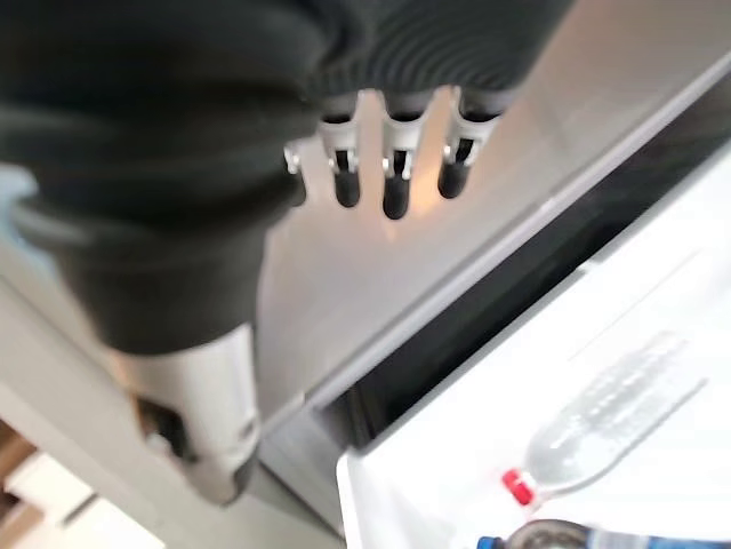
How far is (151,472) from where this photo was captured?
0.749ft

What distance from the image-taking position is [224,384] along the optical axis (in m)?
0.09

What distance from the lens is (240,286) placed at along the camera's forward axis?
6.8 cm

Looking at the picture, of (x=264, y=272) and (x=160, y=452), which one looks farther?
(x=264, y=272)

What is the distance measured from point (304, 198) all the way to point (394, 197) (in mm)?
107

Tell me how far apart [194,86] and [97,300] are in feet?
0.13

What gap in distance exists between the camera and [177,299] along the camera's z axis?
0.06m

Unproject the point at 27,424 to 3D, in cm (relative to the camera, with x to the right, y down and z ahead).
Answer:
(-16.8, 7.0, 18.9)

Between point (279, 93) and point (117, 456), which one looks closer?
point (279, 93)

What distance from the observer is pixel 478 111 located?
0.12 meters

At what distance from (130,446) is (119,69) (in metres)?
0.26

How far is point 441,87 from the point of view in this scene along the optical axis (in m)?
0.08

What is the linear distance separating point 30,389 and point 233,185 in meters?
0.23

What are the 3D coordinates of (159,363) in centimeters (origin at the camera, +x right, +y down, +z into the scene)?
(-3.8, 1.4, 7.3)

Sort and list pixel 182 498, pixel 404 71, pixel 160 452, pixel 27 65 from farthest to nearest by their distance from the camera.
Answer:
pixel 182 498
pixel 160 452
pixel 404 71
pixel 27 65

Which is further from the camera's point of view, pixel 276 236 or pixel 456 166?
pixel 276 236

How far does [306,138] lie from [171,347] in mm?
47

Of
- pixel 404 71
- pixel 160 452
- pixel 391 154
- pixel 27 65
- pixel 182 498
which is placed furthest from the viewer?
pixel 182 498

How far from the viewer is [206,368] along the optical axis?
0.266 ft

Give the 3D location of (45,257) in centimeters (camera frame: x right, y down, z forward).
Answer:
(-22.7, -2.5, 27.1)

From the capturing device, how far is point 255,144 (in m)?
0.05

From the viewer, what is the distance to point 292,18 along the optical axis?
40mm
